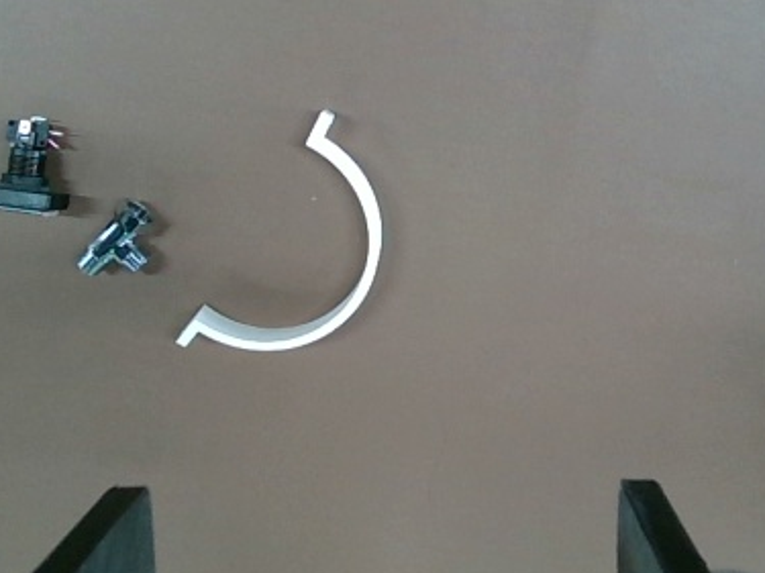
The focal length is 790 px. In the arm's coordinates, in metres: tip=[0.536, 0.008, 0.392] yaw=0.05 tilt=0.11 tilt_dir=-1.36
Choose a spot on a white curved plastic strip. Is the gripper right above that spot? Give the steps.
White curved plastic strip: pixel (213, 325)
Going straight down, the gripper lands at: (413, 178)
Gap right in the image ≈ -0.144 m
Gap up in the image ≈ -0.099 m
Image right, in the arm's axes = (cos(yaw), sin(yaw)) = (cos(0.05), sin(0.05)) = (0.999, 0.050)
Image up, in the arm's axes = (-sin(yaw), cos(yaw)) = (-0.050, 0.999)
Move = gap right × image right + gap up × image up = -0.144 × (0.999, 0.050) + (-0.099) × (-0.050, 0.999) = (-0.139, -0.106) m
Target = tip + move = (0.536, 0.008) + (-0.139, -0.106) = (0.397, -0.098) m
Length of the move = √((-0.139)² + (-0.106)²) = 0.175 m
Lined up (within 0.02 m)? 0.175 ≥ 0.02, so no
